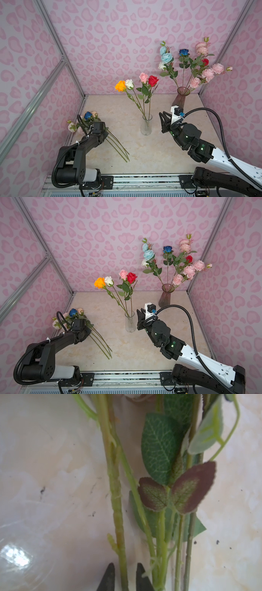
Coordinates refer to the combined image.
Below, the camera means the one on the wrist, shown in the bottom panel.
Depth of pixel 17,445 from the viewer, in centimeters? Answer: I'd say 7.7 centimeters.
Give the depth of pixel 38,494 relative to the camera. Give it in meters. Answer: 0.080 meters, roughly.
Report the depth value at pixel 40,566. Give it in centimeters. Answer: The camera is 7.9 centimeters from pixel 40,566.
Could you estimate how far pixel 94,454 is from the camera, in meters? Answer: Its depth is about 0.093 meters.
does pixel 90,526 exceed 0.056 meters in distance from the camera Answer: Yes.
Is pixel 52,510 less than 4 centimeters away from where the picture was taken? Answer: No.
